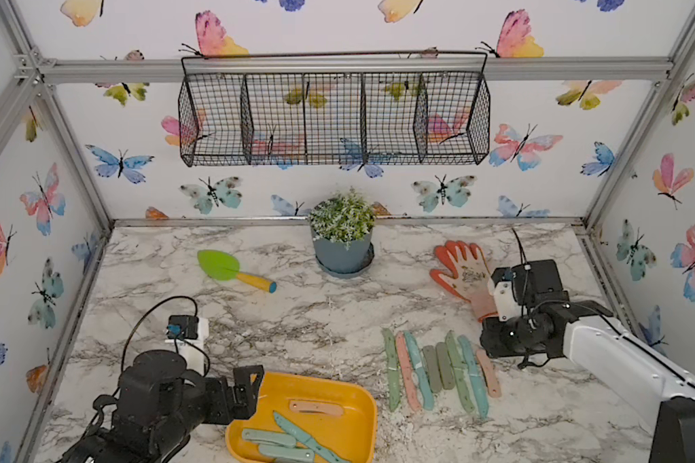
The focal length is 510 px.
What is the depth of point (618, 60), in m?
0.960
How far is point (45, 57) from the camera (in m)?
0.944
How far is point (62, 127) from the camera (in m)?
1.037
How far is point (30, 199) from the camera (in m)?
0.989
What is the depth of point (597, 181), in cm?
117.6
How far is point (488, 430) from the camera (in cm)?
91.1
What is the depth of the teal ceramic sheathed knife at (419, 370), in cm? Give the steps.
Real size ≈ 16.3 cm
Opposite edges: (408, 330), (430, 411)
Size in the image = √((430 - 408)² + (411 - 330)²) = 84 px
Depth = focal length · real size / size in the image = 510 · 16.3 / 84 = 99.0 cm
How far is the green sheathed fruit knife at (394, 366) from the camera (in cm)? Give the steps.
Real size ≈ 15.3 cm
Opposite edges: (389, 328), (398, 404)
Size in the image = √((398 - 389)² + (404 - 328)²) = 77 px
Depth = focal length · real size / size in the image = 510 · 15.3 / 77 = 101.3 cm
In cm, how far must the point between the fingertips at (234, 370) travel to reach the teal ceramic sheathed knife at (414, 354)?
39.6
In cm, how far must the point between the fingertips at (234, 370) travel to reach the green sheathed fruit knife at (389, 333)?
38.7
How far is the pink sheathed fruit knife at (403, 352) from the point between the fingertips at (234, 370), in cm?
37.9
